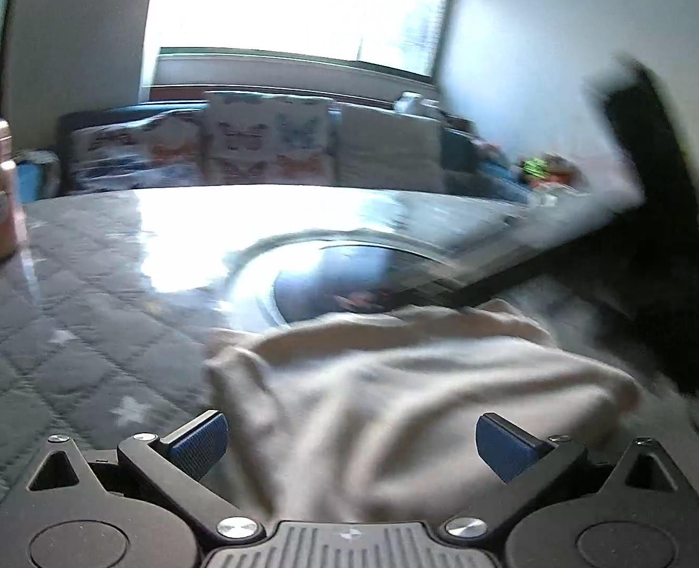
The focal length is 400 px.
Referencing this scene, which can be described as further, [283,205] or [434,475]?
[283,205]

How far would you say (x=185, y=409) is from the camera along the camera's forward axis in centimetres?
20.2

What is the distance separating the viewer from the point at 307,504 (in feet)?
0.45

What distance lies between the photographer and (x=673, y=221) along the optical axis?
0.12m

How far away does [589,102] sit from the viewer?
1.62 m

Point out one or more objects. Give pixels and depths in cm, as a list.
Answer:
- worktop [59,318]: 24.6 cm
- beige garment [402,381]: 22.0 cm

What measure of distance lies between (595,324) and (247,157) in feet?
5.60

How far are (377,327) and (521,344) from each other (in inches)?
4.30

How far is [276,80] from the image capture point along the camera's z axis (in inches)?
90.71

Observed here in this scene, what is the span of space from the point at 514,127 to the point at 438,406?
2.42 metres

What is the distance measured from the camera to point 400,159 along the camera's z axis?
1.96 m

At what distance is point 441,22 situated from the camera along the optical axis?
8.525 ft

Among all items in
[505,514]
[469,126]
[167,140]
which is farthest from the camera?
[469,126]

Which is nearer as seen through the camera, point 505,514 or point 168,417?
point 505,514

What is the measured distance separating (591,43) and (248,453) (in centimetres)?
236.6

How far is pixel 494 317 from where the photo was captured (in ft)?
0.97

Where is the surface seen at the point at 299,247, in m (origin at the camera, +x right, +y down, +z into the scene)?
(-0.054, -0.040, 0.424)

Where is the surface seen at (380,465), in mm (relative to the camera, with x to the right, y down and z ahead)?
(13, 79, 159)
